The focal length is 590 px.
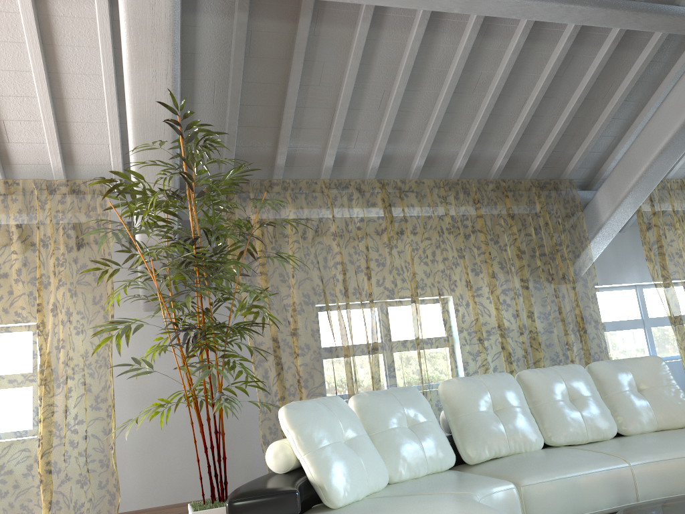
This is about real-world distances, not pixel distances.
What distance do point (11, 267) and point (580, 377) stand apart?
36.2 feet

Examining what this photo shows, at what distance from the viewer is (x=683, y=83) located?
492 centimetres

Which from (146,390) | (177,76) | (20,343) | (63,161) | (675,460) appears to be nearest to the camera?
(675,460)

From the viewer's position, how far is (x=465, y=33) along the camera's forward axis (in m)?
4.43

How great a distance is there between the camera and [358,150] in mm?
5146

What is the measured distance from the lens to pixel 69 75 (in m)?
4.01

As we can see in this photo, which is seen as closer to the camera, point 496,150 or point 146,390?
point 146,390

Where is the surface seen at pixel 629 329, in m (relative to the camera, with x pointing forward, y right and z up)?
(6.93, 3.35, -0.85)

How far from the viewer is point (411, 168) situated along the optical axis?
5.44m

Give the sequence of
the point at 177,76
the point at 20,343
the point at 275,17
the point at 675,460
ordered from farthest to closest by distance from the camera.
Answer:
the point at 20,343 → the point at 275,17 → the point at 177,76 → the point at 675,460

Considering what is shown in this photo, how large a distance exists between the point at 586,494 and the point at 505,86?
11.4 feet

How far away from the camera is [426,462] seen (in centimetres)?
271

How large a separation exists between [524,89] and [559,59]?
0.37 m

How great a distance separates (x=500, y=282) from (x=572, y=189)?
224cm

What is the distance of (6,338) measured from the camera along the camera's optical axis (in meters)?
11.0

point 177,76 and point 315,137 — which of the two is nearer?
point 177,76

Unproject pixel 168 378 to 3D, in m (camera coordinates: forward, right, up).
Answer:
(5.22, -1.53, -1.07)

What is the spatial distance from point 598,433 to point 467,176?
314 centimetres

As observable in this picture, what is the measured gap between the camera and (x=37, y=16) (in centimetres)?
365

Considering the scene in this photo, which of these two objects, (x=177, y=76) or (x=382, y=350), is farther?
(x=382, y=350)

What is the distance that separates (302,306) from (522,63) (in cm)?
598

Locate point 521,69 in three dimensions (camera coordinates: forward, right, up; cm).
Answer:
(486, 147, 153)

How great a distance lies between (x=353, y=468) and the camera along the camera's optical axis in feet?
7.58
